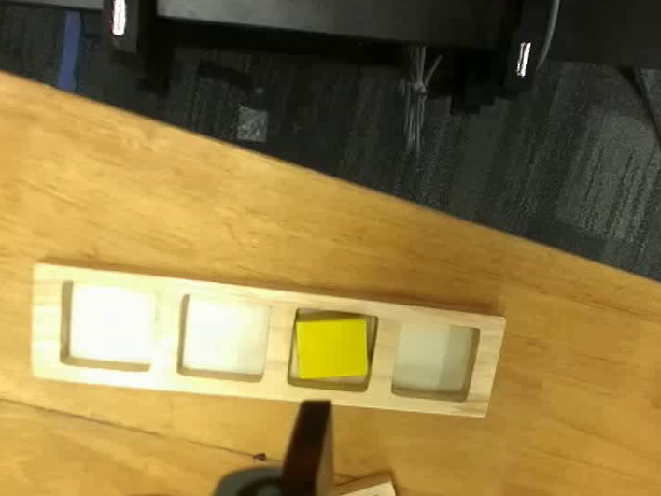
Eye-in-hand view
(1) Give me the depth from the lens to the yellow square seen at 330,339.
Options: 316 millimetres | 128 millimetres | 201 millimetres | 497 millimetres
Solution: 316 millimetres
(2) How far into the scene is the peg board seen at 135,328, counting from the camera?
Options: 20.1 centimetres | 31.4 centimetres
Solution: 31.4 centimetres
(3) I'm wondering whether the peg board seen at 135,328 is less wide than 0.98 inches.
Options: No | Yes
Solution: No
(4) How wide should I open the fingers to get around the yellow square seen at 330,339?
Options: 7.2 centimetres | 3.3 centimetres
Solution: 3.3 centimetres
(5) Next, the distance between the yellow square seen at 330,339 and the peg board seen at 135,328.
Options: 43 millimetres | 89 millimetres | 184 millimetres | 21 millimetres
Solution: 89 millimetres
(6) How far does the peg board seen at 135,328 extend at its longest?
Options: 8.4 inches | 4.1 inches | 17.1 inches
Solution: 8.4 inches
